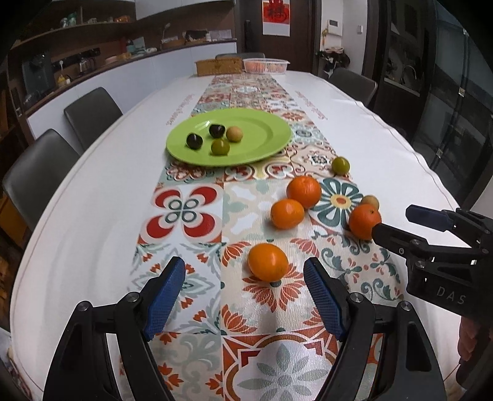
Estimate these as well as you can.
Would carrying the pink basket at pixel [254, 66] to the green plate at pixel [266, 133] move it farther from the camera or closer to the camera?
closer
depth check: moving the orange fruit at pixel [267, 262] to the green plate at pixel [266, 133], does it go closer to the camera or farther from it?
farther
Looking at the gripper camera image, is the orange fruit at pixel [267, 262] narrower than 0.01 meters?
no
Does the wicker box at pixel [223, 66] lie closer to the camera than the green plate at pixel [266, 133], or farther from it?
farther
In this photo, would you say the green plate at pixel [266, 133] is down or up from the wicker box at pixel [223, 66]?
down
